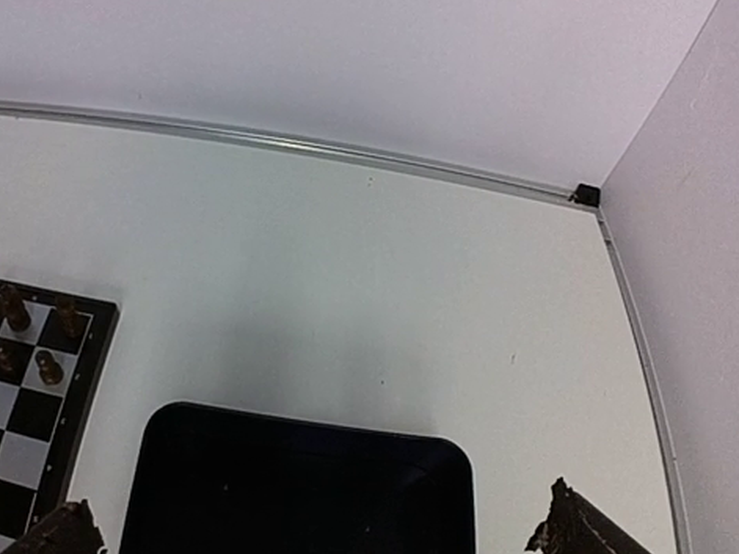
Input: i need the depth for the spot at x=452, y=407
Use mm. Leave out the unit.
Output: 381
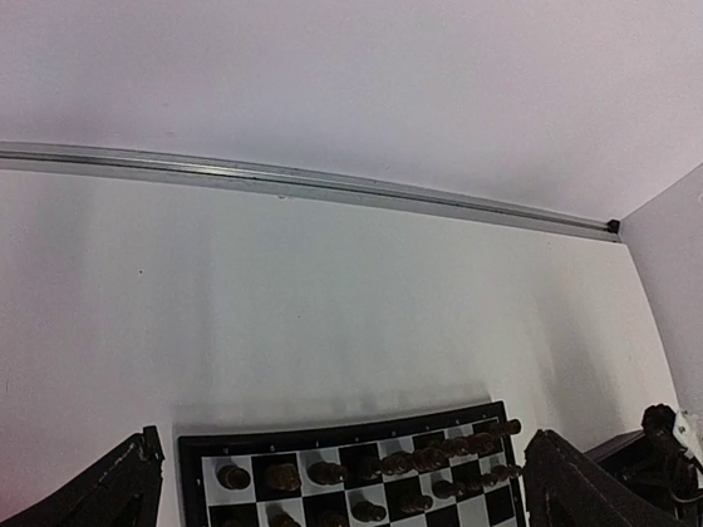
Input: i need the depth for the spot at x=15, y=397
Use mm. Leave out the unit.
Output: 214
